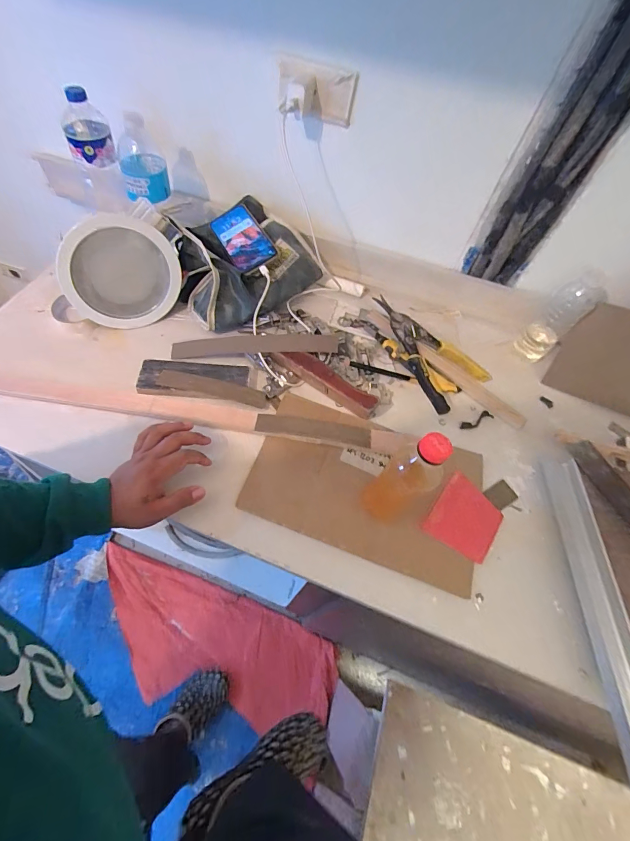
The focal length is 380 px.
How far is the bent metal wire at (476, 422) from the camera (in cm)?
60.8
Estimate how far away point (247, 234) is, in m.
0.682
